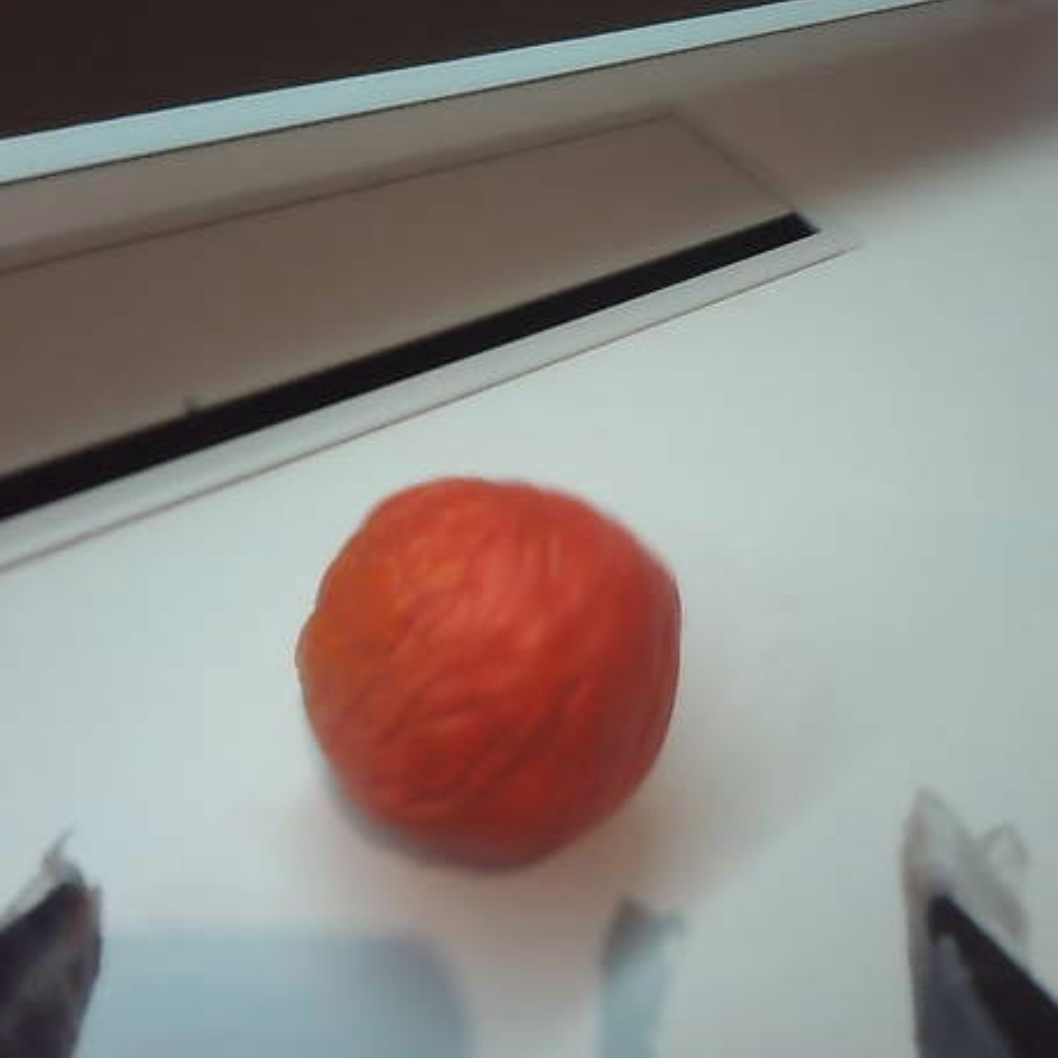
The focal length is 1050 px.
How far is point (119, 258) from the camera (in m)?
0.32
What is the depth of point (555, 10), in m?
0.43
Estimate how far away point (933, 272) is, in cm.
41.0
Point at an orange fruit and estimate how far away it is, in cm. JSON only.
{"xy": [490, 639], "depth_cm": 17.4}
